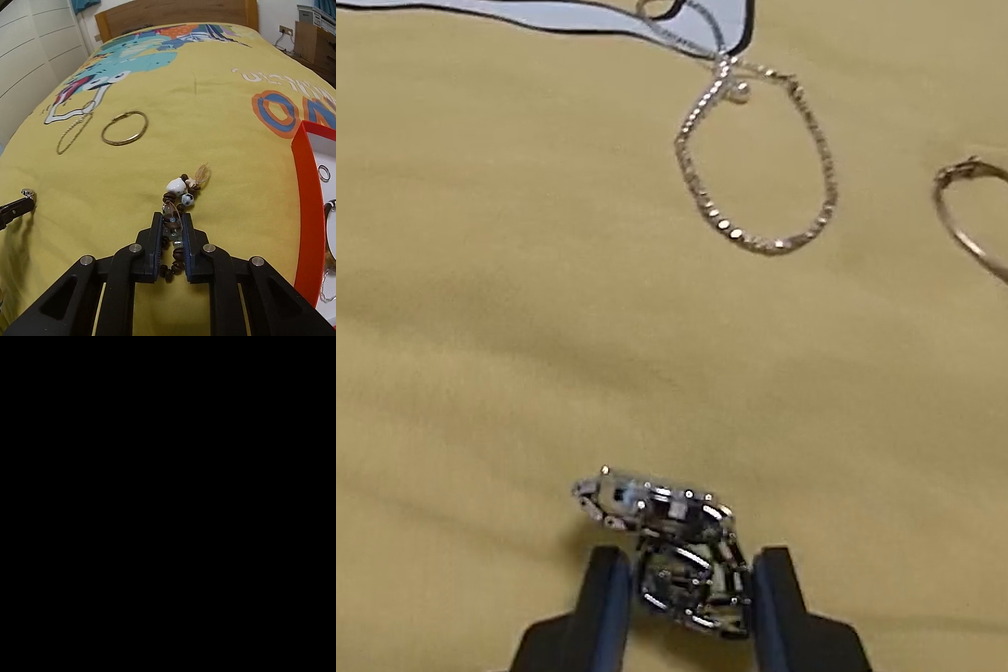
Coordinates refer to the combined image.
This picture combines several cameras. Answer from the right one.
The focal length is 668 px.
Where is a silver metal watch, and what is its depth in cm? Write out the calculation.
Pixel: (669, 529)
Endpoints: (633, 474), (739, 639)
Span in the image = √((739 - 633)² + (639 - 474)²) = 196 px
Actual span ≈ 3.7 cm
Distance from the camera = focal length × actual span / span in the image = 668 × 3.7 / 196 = 12.6 cm
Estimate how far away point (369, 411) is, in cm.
13.4
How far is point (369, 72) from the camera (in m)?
0.19
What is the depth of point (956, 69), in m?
0.29
